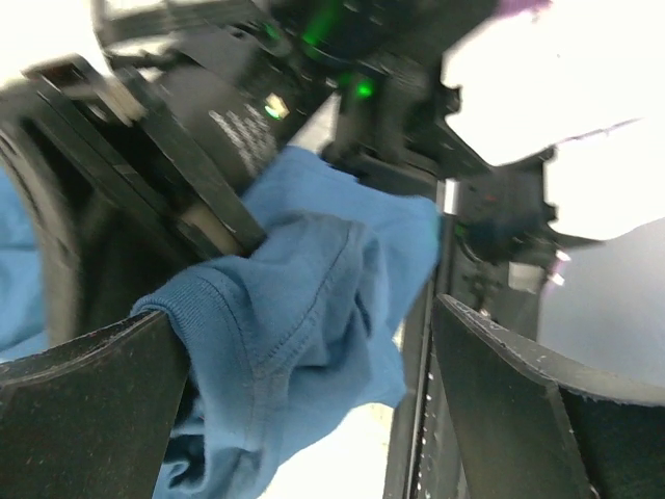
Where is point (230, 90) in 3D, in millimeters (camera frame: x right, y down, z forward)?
(-36, -57, 144)

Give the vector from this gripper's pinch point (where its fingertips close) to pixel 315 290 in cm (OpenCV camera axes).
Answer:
(0.0, -0.4, 0.1)

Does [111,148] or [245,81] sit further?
[245,81]

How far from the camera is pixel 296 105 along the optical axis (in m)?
0.164

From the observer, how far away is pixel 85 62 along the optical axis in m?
0.107

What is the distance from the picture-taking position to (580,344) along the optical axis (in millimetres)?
454

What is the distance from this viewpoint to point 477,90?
0.542 feet

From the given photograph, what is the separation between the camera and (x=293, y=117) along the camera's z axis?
16.5 cm

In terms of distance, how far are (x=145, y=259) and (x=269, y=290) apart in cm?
4.7

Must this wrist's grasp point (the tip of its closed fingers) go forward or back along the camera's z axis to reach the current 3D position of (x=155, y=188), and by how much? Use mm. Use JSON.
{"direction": "back", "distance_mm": 19}

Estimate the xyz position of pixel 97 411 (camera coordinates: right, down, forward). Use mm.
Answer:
(-49, 33, 84)

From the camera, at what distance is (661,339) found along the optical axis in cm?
48.1

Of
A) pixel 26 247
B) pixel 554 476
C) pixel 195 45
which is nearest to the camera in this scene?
pixel 554 476

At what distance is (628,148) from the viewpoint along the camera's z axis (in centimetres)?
25.2

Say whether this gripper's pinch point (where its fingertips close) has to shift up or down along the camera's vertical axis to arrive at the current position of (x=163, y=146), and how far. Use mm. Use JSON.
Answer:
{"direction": "up", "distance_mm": 48}

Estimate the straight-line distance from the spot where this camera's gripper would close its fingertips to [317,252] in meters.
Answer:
0.020

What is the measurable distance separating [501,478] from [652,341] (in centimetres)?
52.4

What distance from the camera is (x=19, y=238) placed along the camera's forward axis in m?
0.341

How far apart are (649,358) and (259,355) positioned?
0.530 m

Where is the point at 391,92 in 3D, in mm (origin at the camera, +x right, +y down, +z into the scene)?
(24, -65, 165)

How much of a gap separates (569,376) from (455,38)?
0.388 feet

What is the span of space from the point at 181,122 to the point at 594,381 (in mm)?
133

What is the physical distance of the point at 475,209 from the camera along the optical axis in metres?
0.443

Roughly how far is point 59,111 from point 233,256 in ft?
0.209

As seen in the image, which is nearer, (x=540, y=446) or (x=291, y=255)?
(x=540, y=446)

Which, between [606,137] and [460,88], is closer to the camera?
[460,88]

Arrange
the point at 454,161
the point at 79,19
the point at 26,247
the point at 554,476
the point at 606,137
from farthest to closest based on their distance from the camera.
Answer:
the point at 79,19 → the point at 26,247 → the point at 606,137 → the point at 454,161 → the point at 554,476
